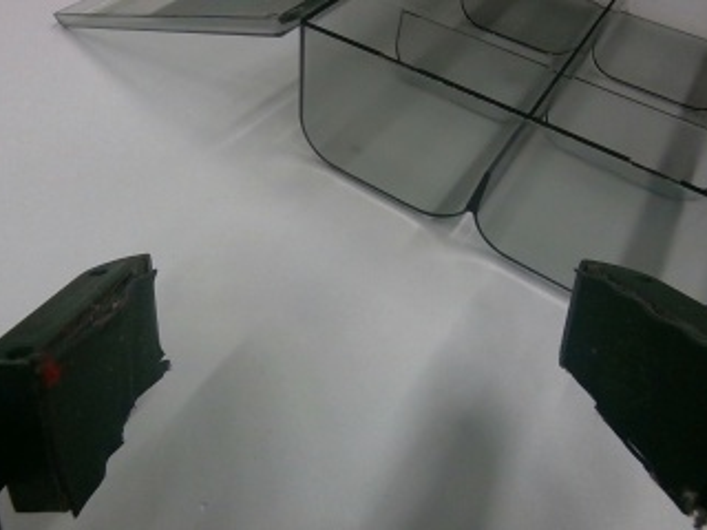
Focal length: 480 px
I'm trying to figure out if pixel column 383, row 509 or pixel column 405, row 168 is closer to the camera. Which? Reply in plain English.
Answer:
Pixel column 383, row 509, it seems.
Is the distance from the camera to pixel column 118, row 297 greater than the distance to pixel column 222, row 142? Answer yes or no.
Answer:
no
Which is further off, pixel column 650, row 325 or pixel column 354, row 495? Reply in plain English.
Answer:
The more distant is pixel column 354, row 495.
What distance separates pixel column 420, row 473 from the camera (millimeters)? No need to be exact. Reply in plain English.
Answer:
Roughly 106 millimeters from the viewpoint.
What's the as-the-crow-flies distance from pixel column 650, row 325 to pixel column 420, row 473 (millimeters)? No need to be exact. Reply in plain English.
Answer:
Best guess: 56 millimeters.
